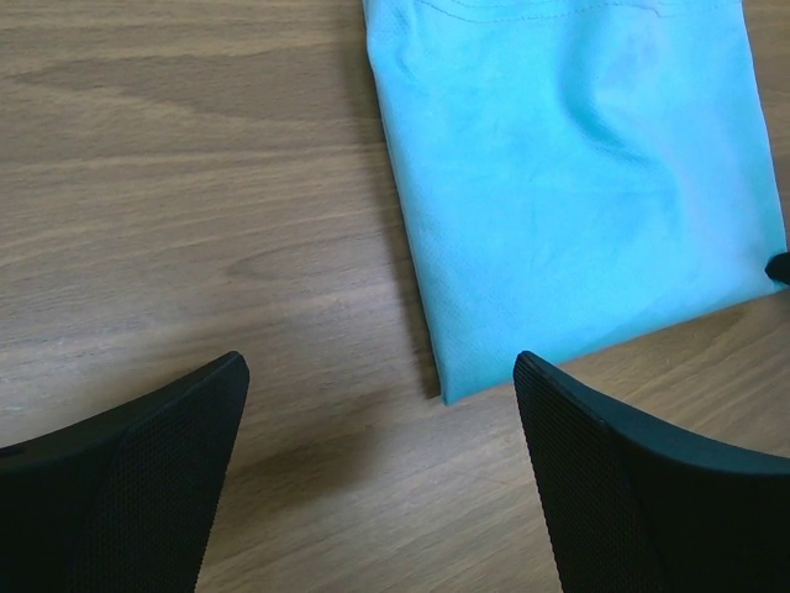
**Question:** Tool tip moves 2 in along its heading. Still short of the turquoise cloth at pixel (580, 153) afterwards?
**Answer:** yes

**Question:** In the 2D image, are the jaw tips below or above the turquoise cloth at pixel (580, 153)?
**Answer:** below

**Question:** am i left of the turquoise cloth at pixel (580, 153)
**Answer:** yes

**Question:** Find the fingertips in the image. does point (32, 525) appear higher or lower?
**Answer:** lower

